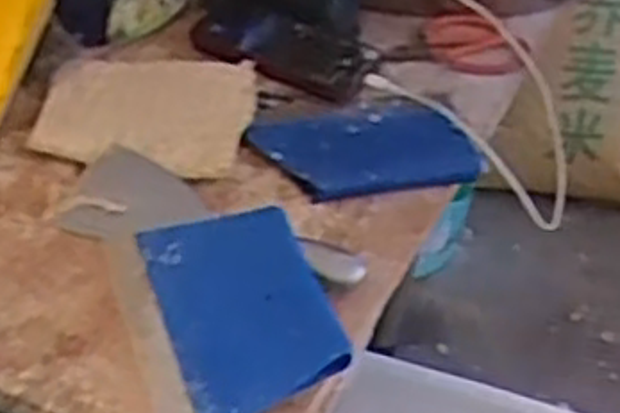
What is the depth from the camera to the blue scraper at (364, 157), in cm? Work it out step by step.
Opposite edges: (267, 161), (466, 137)
Real size across the view ≈ 15.6 cm
Size in the image = √((466 - 267)² + (161 - 137)²) = 200 px
Focal length ≈ 1110 px
Distance from the camera = focal length × real size / size in the image = 1110 × 15.6 / 200 = 86.6 cm
